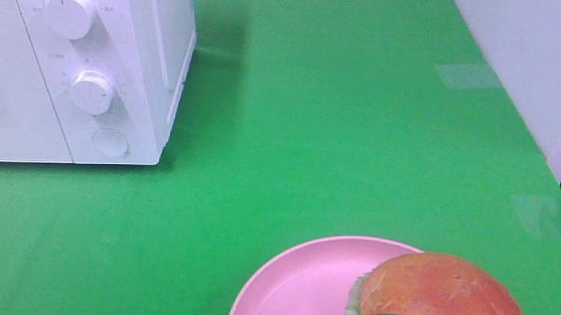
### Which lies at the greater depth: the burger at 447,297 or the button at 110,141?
button

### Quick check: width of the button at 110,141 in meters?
0.034

